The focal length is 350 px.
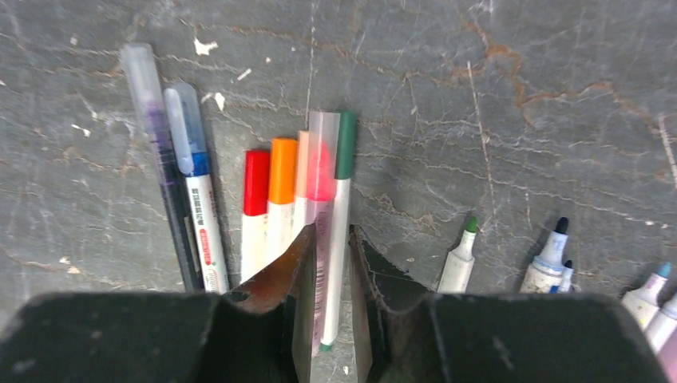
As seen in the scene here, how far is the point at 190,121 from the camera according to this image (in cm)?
16.1

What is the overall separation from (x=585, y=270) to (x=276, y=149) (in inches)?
6.43

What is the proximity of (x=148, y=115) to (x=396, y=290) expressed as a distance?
0.462 feet

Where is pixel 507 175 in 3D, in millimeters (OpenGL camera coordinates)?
(81, 8, -163)

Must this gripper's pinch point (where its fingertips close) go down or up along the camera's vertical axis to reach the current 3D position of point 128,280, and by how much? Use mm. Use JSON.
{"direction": "down", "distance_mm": 32}

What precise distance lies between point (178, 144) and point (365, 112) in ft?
0.29

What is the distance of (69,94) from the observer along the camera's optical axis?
0.17m

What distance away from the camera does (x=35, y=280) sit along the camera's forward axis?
0.19m

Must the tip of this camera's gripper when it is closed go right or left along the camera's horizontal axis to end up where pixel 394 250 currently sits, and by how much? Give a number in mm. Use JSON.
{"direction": "right", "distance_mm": 31}

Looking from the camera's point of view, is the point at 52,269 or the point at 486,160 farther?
the point at 52,269

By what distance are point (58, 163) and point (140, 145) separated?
4.7 cm

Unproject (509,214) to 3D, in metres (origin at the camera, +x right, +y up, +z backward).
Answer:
(0.084, -0.011, -0.167)

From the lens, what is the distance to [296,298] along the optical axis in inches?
2.99

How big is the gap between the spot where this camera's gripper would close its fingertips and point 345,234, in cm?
1.5

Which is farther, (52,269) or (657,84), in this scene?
(52,269)

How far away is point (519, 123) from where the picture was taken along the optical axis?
158mm

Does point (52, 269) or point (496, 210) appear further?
point (52, 269)

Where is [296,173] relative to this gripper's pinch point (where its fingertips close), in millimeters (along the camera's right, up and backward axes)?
(-17, 26, -11)

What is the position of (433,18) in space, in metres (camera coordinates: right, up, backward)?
(0.042, 0.076, -0.151)

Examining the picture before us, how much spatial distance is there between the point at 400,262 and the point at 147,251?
13.5 cm

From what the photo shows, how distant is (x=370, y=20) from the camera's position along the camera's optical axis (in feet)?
0.50

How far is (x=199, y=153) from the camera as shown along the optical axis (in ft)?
0.54

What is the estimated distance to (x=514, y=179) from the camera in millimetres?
163

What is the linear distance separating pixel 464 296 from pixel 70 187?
0.694 feet

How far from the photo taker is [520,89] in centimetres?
15.5
